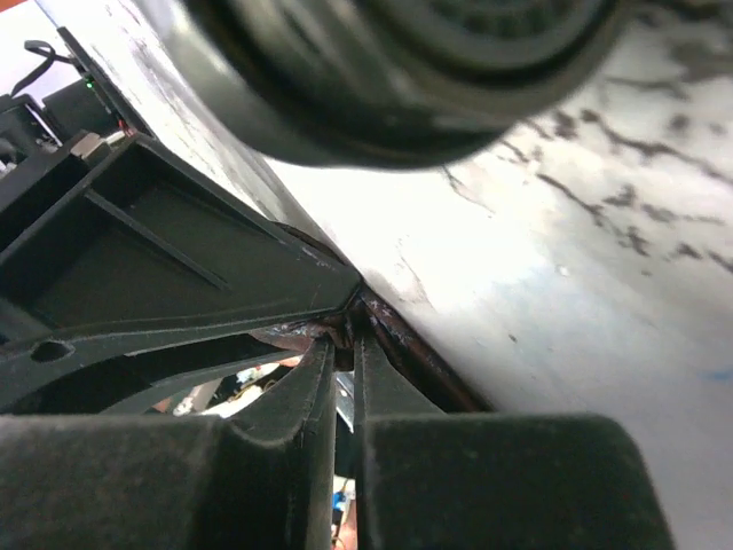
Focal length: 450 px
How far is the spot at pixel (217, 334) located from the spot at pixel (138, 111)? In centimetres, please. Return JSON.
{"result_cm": 36.8}
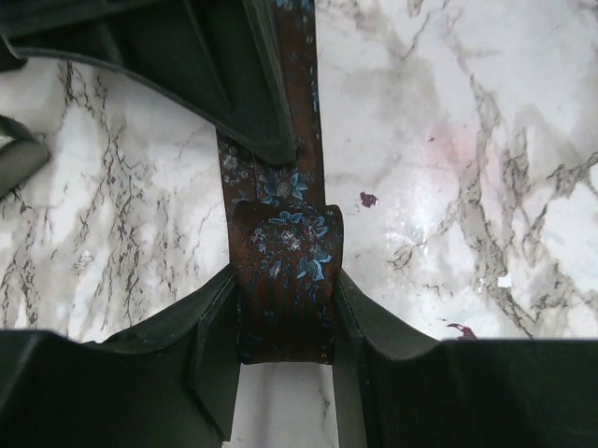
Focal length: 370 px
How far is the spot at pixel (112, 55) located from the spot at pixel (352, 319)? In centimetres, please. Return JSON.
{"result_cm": 13.8}
